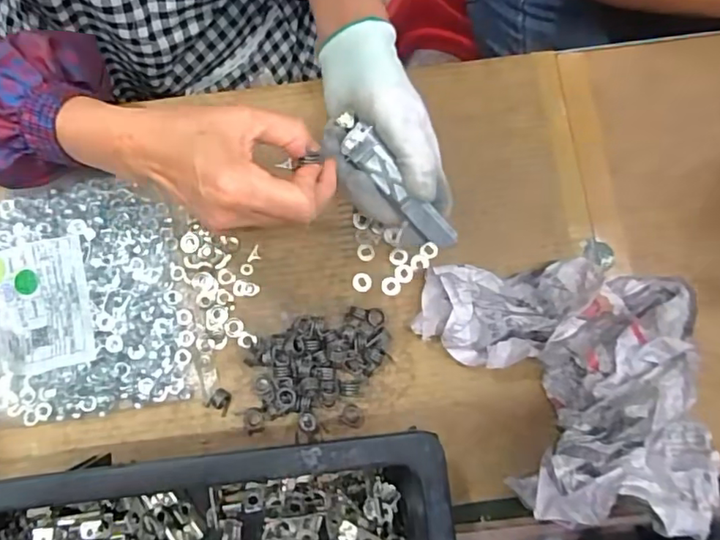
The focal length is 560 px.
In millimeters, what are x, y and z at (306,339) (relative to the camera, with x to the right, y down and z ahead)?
(-45, 54, 443)

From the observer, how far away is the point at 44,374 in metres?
0.408

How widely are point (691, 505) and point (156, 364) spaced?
1.198 ft

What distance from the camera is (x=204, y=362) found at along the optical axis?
1.444ft

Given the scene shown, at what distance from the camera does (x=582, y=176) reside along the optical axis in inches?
19.43

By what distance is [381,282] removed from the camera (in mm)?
467

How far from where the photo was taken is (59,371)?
0.406 metres

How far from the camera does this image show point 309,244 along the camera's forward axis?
0.464 metres

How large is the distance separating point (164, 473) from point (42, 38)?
11.14 inches

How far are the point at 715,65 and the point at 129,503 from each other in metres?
0.602

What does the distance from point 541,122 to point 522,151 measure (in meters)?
0.031

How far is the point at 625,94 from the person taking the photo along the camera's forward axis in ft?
1.686

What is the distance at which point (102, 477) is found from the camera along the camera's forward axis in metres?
0.331

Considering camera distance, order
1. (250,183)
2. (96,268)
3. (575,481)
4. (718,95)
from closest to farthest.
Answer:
1. (250,183)
2. (575,481)
3. (96,268)
4. (718,95)

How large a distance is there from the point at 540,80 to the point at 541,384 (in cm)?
25.7

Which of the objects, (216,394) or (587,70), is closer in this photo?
(216,394)

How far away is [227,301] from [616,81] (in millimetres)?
394

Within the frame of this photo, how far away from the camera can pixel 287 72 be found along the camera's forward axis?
0.605 m

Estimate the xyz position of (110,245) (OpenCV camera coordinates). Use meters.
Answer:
(-0.202, -0.020, 0.428)

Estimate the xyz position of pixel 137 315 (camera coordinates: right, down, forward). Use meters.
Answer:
(-0.177, 0.035, 0.428)

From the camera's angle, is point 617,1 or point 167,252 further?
point 617,1

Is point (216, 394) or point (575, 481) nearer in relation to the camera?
point (575, 481)

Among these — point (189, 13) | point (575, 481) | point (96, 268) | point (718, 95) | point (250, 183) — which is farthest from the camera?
point (718, 95)
